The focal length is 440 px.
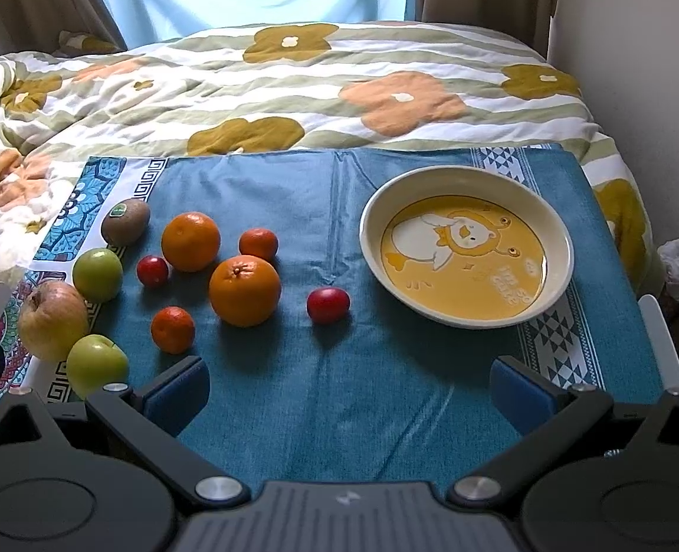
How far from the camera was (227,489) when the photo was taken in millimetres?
60

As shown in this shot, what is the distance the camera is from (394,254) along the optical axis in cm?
41.4

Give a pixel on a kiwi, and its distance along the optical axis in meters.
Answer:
[125, 220], 0.424 meters

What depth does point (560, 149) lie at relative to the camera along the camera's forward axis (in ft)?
1.735

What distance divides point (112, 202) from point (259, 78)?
724 mm

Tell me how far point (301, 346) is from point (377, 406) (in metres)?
0.081

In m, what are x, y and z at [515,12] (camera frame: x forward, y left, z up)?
(1.308, -0.645, 0.958)

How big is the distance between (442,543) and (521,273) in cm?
38.2

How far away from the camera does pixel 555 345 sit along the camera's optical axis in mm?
349

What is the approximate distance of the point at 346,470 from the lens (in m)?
0.295

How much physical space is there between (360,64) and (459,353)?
3.185 ft

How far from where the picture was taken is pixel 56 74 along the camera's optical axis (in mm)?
1137

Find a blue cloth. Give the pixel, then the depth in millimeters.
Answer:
[329, 414], 324 millimeters

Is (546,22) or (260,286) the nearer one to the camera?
(260,286)

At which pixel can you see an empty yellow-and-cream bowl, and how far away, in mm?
(376, 213), 423 mm

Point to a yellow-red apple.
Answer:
(53, 319)

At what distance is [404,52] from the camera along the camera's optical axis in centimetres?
111.2

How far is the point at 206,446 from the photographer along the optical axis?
0.308m

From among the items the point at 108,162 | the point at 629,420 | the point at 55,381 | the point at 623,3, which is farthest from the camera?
the point at 623,3

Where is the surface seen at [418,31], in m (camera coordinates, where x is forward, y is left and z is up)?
(1.180, -0.240, 0.742)

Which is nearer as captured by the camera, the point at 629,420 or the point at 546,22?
the point at 629,420
